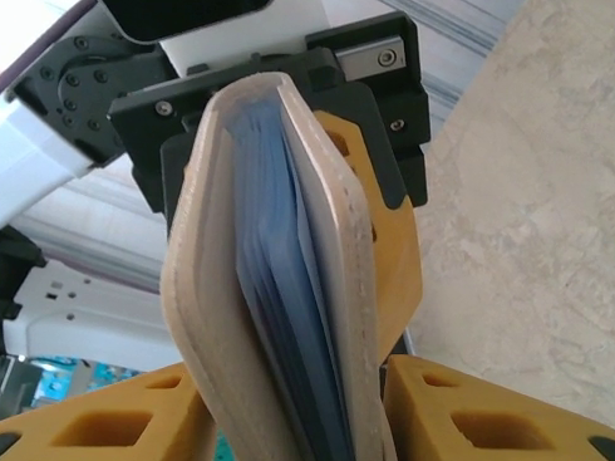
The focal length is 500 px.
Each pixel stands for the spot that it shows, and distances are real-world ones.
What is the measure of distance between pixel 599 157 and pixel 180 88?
1.046 ft

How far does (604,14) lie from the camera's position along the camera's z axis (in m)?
0.390

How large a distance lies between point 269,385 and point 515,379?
339mm

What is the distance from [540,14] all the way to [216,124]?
1.629ft

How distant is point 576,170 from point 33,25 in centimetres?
60.1

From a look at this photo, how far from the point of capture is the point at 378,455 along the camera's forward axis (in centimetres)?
6.5

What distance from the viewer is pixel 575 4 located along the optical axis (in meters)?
0.428

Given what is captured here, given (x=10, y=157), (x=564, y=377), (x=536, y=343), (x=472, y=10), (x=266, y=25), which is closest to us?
(x=266, y=25)

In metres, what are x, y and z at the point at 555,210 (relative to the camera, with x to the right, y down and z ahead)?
(0.186, -0.015, 0.373)

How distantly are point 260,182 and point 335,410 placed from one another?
0.034 metres

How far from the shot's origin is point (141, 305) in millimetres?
403

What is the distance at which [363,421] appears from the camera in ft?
0.204

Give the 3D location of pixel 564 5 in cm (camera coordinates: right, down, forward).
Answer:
(23.6, -20.6, 44.3)

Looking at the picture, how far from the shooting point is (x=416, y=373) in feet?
0.276

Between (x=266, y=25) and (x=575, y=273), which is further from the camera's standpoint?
(x=575, y=273)

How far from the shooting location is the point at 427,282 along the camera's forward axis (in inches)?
20.08

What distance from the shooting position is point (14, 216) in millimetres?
292

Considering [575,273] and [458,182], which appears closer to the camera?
[575,273]

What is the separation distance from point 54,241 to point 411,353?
548mm

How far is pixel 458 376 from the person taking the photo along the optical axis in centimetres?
8.4

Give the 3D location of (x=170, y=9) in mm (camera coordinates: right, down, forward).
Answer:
(-34, -55, 118)

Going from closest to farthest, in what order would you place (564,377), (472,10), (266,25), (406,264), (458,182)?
(406,264) < (266,25) < (564,377) < (458,182) < (472,10)

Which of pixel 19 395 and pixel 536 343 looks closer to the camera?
pixel 536 343
